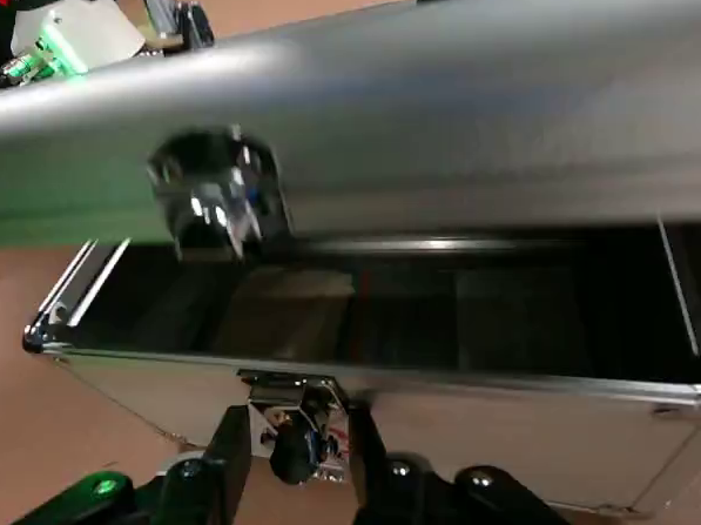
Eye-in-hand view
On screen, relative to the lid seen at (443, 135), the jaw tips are lower.
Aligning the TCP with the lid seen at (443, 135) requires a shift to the right.
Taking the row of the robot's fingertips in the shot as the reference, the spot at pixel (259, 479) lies below it.
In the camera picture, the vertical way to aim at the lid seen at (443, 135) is up.
